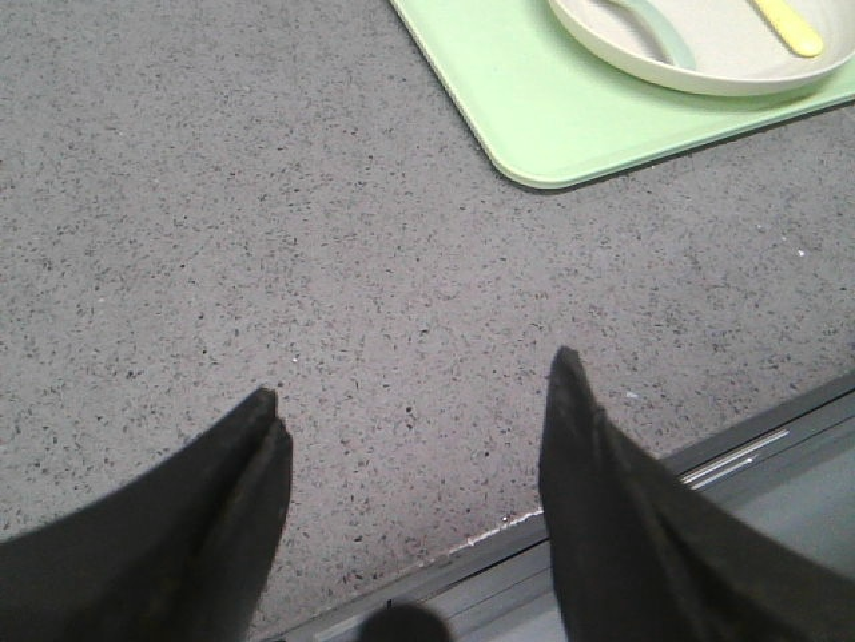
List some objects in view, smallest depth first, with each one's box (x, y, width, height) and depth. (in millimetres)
- green cutting board: [391, 0, 464, 189]; 411 mm
- white plate: [549, 0, 306, 96]; 450 mm
- pale green utensil: [607, 0, 89, 70]; 460 mm

